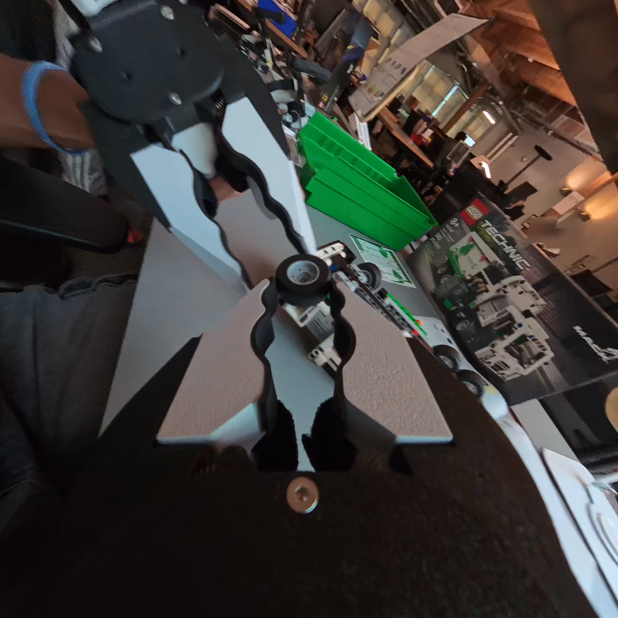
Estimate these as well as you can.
**Question:** The spot at (198, 489) from the spot at (69, 25), distance in metres? Reply in plain English.
**Answer:** Taking depth into account, the spot at (198, 489) and the spot at (69, 25) are 0.828 metres apart.

**Question:** The spot at (198, 489) is how far from the camera in metres? Reply in plain English.
**Answer:** In camera coordinates, the spot at (198, 489) has a depth of 0.050 metres.

**Question:** Is it the case that the spot at (244, 62) is closer to the camera than the spot at (69, 25)?
**Answer:** Yes

